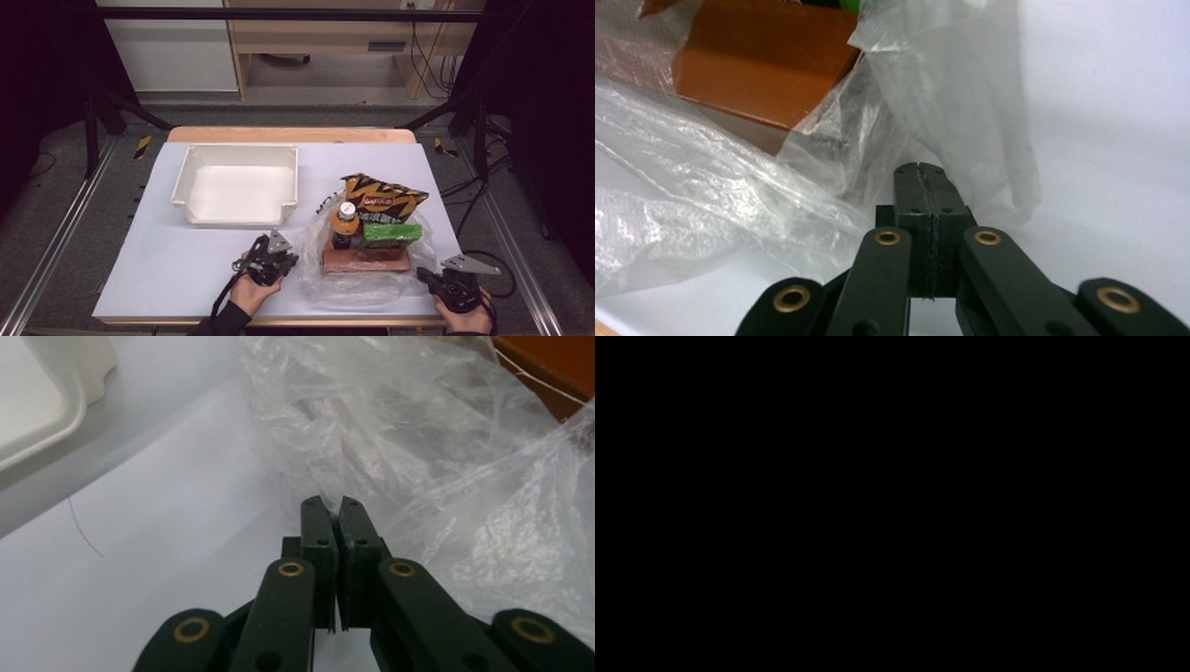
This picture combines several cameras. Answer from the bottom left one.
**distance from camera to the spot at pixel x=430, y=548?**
3.8 inches from the camera.

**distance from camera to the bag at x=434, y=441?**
4.9 inches from the camera.

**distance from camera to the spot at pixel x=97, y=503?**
4.5 inches from the camera.

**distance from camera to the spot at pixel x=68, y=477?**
4.6 inches from the camera.

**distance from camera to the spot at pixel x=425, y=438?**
4.9 inches from the camera.

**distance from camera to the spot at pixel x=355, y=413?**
5.1 inches from the camera.

